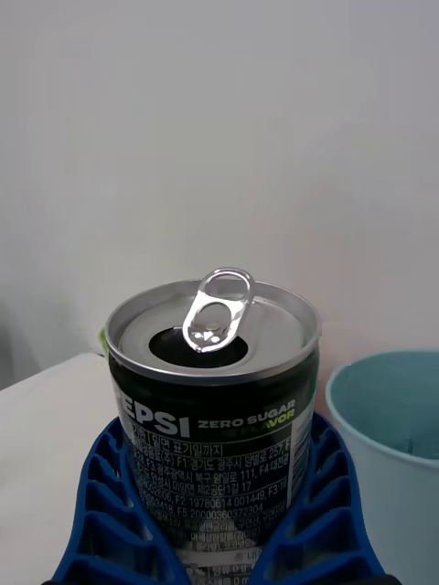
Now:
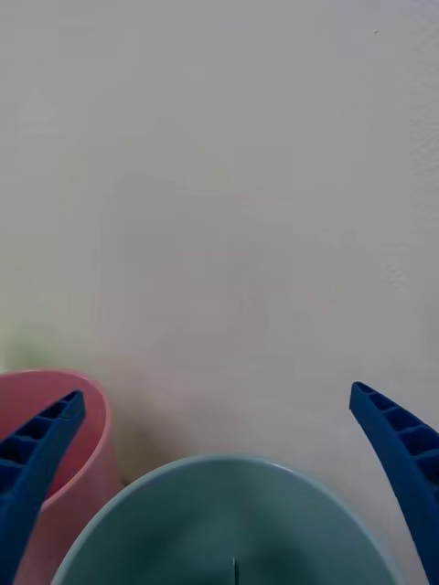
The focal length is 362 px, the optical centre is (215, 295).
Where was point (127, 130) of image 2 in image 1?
[315, 162]
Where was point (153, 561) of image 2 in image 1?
[360, 419]
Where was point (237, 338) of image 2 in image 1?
[396, 284]
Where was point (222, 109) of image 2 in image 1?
[382, 141]
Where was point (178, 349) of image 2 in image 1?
[349, 301]
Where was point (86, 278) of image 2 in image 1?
[277, 263]
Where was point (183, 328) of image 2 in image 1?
[354, 285]
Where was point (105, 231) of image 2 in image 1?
[295, 228]
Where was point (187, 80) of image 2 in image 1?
[358, 129]
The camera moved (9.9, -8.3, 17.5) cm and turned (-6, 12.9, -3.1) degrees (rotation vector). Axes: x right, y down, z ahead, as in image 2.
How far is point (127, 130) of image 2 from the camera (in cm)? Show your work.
Match in image 1: (315, 162)
Lens distortion: small
Corrected for the turn = (315, 162) rotated by (6, -12.9, 3.1) degrees = (242, 127)
Parallax in x = 242 − 127 = 115 px
Pixels from centre = 242 − 215 = 27 px
Depth = (focal length × move right − pixels from centre × move ahead) ÷ parallax = (362 × 9.9 − 27 × 17.5) ÷ 115 = (3583.8 − 472.5) ÷ 115 = 3111.3 ÷ 115 = 27.1 cm
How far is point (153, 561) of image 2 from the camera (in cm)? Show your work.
Match in image 1: (360, 419)
Lens distortion: too large to triangulate
Depth ≈ 23.9 cm
